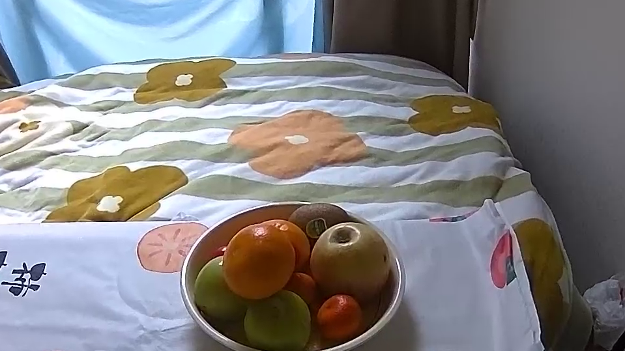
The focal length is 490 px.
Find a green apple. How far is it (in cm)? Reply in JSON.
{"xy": [277, 320], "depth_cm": 36.8}
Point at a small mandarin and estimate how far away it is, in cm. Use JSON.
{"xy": [339, 315], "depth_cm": 38.4}
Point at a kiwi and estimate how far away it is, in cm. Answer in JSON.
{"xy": [318, 219], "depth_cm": 46.6}
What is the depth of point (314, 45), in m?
1.59
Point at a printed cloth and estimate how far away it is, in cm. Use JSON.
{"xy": [55, 291], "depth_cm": 46.8}
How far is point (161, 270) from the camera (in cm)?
48.7
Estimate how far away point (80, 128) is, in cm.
115.7
